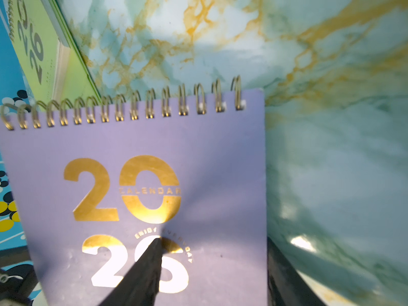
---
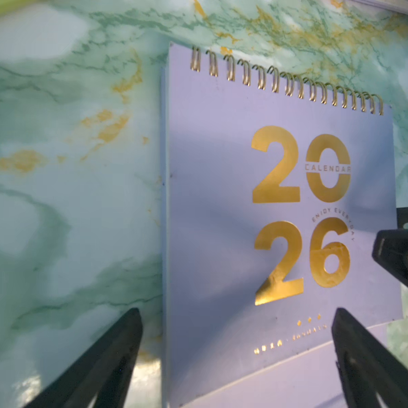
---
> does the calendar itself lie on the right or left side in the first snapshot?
left
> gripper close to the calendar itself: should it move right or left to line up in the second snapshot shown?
right
